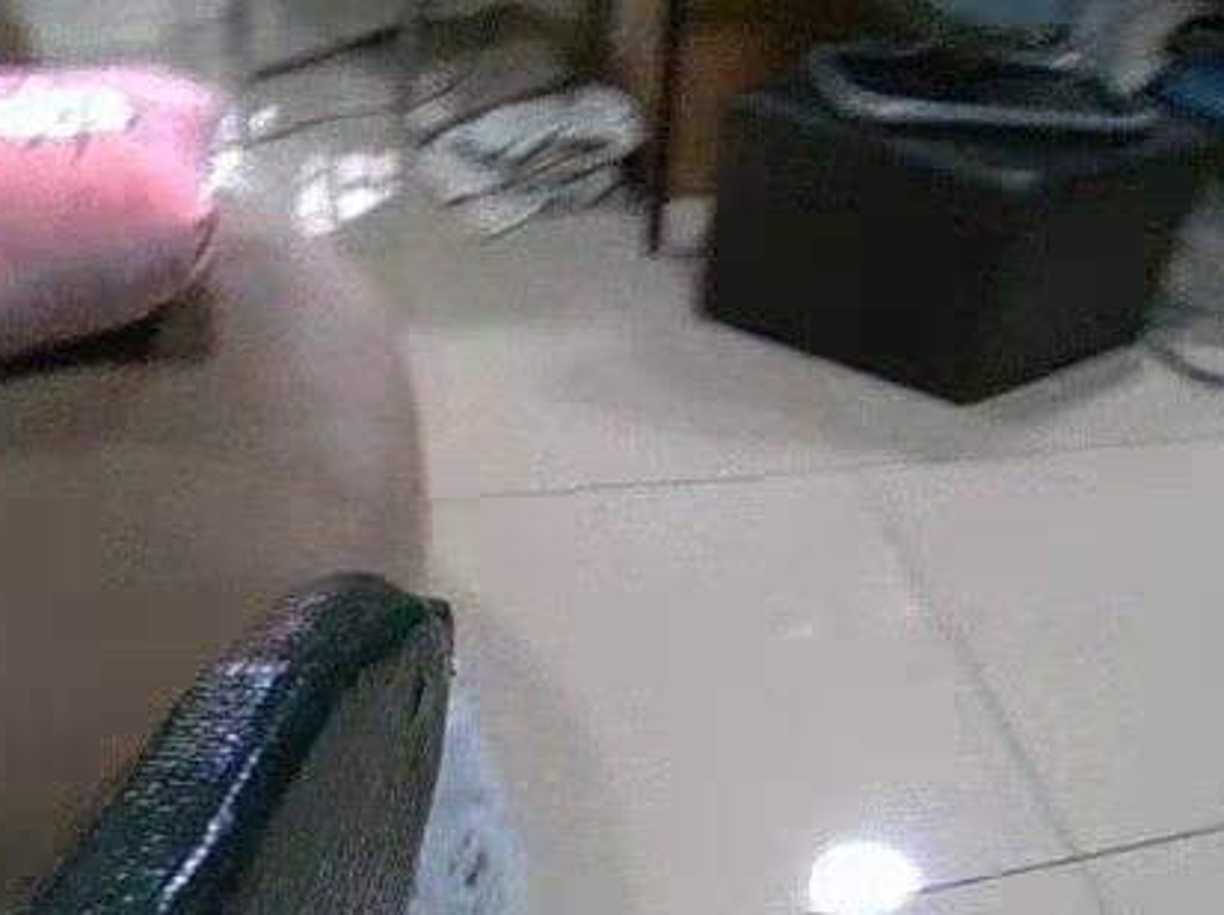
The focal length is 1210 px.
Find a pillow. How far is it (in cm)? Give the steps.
Position in the image: (4, 211)
Edges: (19, 72), (19, 353)
Apparent size = 353 - 72 = 281 px
Real size: about 14.4 cm
Depth = focal length * real size / apparent size = 1210 * 14.4 / 281 = 62.0 cm
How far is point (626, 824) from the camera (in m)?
0.923
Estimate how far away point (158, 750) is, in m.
0.067
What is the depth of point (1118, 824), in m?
0.974
